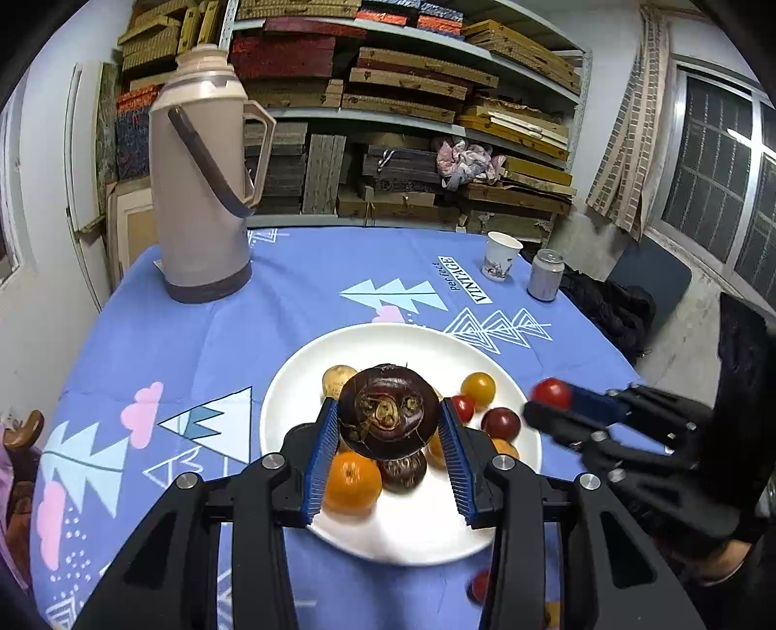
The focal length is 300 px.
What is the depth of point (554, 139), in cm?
121.2
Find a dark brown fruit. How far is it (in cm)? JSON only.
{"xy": [389, 410], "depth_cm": 10.8}
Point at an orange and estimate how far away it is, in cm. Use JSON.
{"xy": [354, 484], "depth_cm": 18.6}
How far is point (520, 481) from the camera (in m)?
0.07
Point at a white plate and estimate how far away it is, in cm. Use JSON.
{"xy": [440, 537], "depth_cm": 19.0}
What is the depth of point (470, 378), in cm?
29.3
